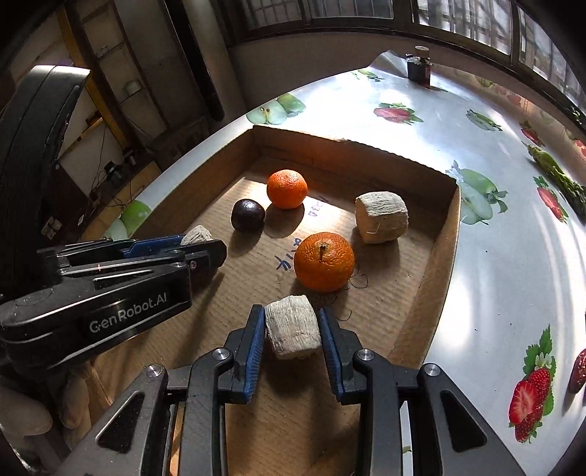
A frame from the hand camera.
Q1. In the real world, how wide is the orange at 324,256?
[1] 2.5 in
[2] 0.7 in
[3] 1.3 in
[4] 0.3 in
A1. 3

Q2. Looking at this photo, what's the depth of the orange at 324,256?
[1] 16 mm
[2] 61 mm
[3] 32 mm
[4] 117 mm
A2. 4

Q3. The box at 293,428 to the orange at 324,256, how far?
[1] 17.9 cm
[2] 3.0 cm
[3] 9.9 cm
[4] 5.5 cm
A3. 3

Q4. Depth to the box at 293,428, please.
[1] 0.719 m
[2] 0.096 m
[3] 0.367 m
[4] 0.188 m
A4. 2

